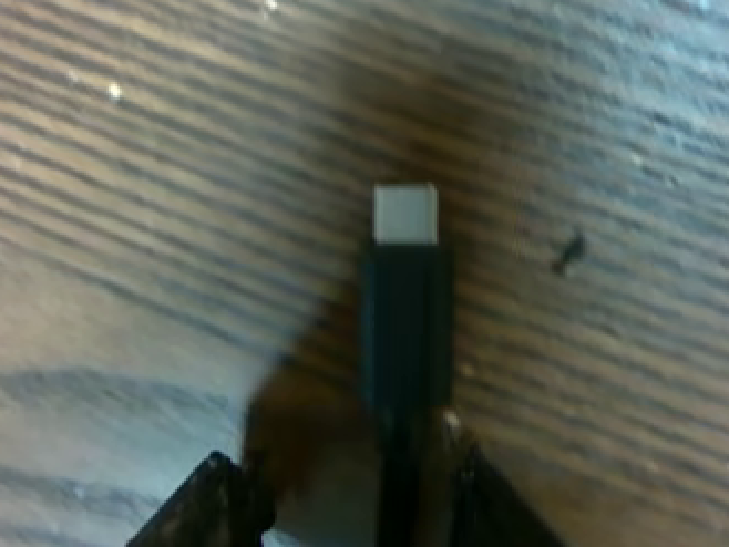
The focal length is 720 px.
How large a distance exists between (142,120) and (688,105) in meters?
0.07

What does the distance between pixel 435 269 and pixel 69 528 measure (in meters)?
0.07

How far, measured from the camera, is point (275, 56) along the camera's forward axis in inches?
3.62

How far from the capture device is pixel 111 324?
10.2 cm

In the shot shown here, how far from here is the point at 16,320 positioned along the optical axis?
0.10 meters

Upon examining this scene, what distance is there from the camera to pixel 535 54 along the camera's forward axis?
87 mm

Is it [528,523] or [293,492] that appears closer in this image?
[528,523]

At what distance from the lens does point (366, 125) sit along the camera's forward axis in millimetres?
92

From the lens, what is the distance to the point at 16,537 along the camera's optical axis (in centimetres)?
11.0

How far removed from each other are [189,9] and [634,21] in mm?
56

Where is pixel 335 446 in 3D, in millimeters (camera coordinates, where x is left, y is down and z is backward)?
(4, 24, -100)

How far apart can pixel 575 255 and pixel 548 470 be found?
2.9cm

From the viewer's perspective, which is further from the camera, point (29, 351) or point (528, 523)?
point (29, 351)

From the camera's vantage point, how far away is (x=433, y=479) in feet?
0.33

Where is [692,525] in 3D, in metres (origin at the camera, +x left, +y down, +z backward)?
(-0.043, 0.033, -0.095)

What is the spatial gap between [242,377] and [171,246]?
0.067 feet

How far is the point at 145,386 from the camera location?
0.337 feet

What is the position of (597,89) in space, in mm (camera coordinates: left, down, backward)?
(-29, -23, -87)

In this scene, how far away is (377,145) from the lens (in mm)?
92

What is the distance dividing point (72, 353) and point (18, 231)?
0.74 inches
